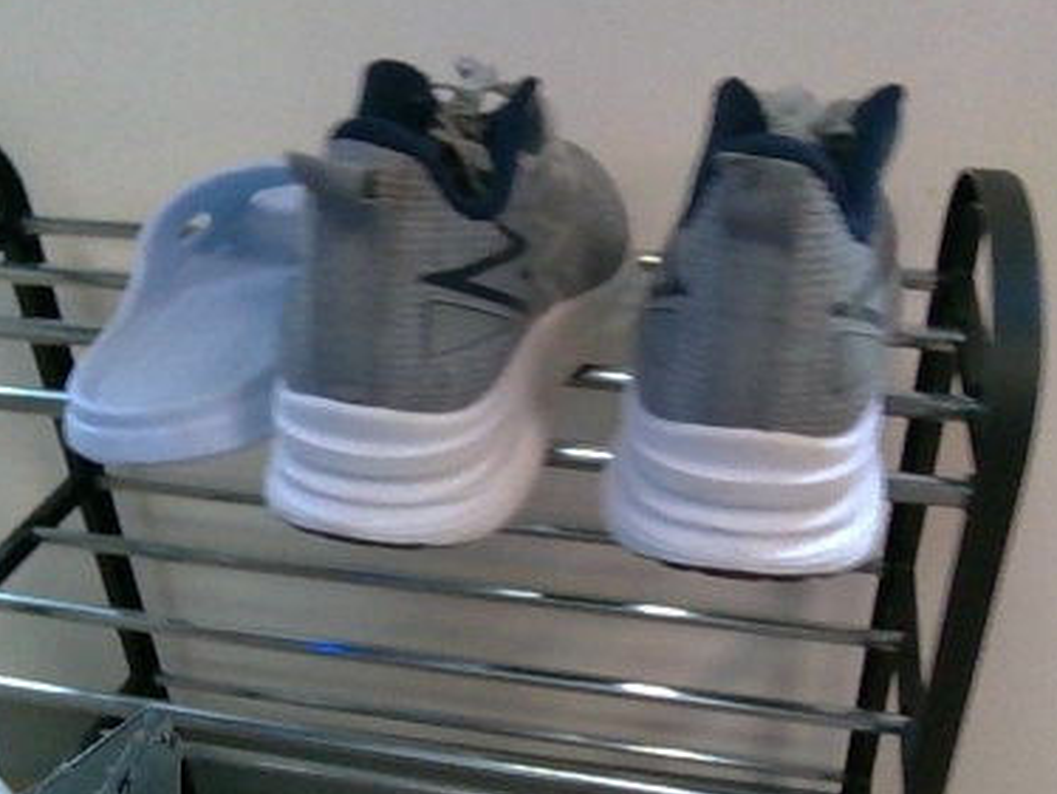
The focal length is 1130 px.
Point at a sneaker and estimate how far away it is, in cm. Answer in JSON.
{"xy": [470, 241], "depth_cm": 32.8}
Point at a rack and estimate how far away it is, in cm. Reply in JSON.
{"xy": [719, 758], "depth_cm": 71.1}
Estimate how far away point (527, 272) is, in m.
0.346
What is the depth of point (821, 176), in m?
0.300
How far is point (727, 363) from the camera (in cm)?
31.0
